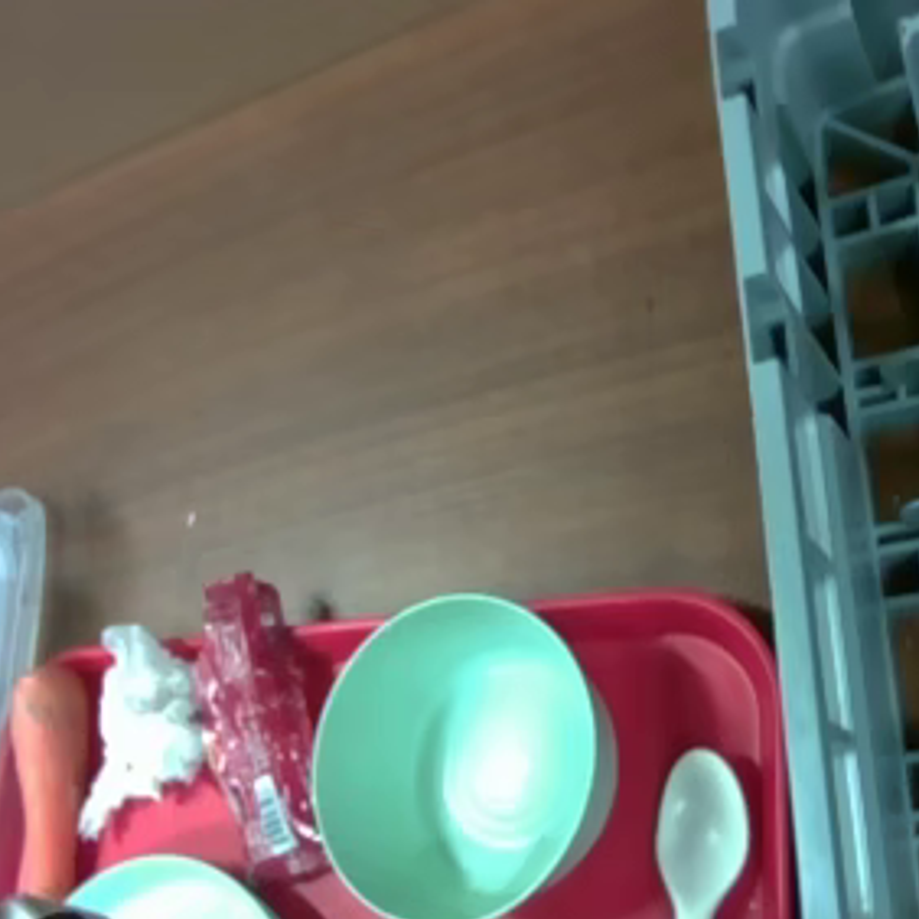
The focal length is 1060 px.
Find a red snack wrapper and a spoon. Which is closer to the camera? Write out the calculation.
Red snack wrapper: at (252, 699), depth ~ 44.5 cm
Spoon: at (702, 826), depth ~ 37.5 cm
Comparison: 37.5 < 44.5
Answer: spoon
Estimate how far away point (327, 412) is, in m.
0.51
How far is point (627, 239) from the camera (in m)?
0.47
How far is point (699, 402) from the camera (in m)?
0.43
